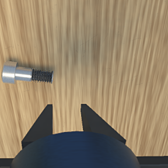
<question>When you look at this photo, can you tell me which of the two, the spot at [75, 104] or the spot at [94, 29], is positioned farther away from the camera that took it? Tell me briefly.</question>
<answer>The spot at [75, 104], by depth.</answer>
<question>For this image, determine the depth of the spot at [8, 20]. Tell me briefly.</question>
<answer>Roughly 22.4 centimeters.</answer>
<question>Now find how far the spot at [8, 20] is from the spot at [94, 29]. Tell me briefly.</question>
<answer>The distance is about 11.2 centimeters.</answer>
